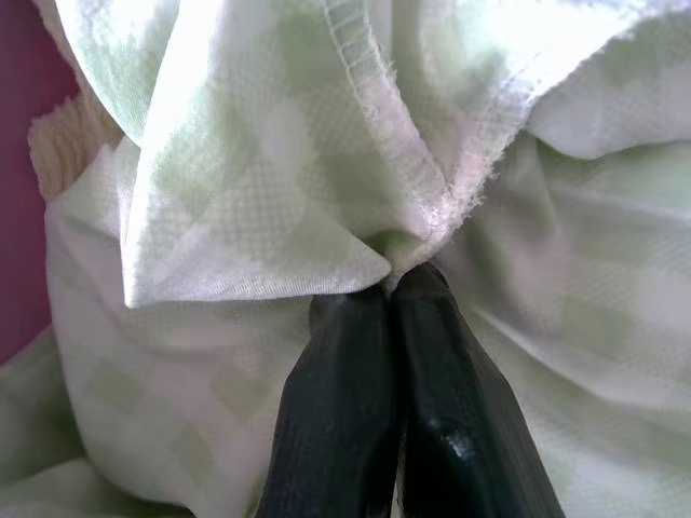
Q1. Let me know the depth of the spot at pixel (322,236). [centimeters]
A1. 7.0 centimeters

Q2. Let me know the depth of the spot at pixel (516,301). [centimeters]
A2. 8.8 centimeters

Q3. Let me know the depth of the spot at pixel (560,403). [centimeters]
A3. 9.0 centimeters

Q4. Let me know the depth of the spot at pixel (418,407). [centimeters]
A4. 6.0 centimeters

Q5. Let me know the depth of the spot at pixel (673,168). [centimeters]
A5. 7.0 centimeters

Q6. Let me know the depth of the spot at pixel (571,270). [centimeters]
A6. 8.6 centimeters

